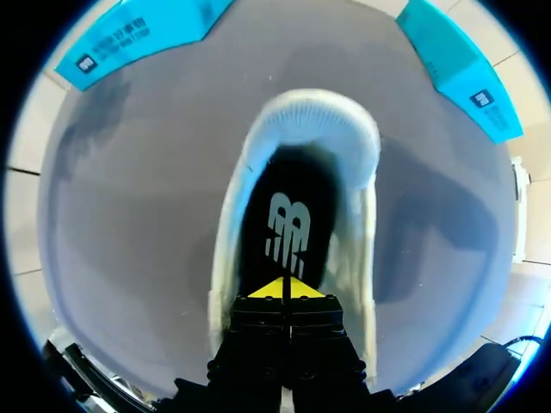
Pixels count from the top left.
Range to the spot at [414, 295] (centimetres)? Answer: Approximately 17.5 cm.
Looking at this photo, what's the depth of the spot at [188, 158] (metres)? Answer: Approximately 0.153 m.
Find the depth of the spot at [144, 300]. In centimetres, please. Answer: Approximately 14.3 cm.
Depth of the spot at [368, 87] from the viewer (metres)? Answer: Approximately 0.176 m.
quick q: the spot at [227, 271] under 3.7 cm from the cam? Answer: No.
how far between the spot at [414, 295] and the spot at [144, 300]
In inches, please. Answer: Approximately 13.2 in.
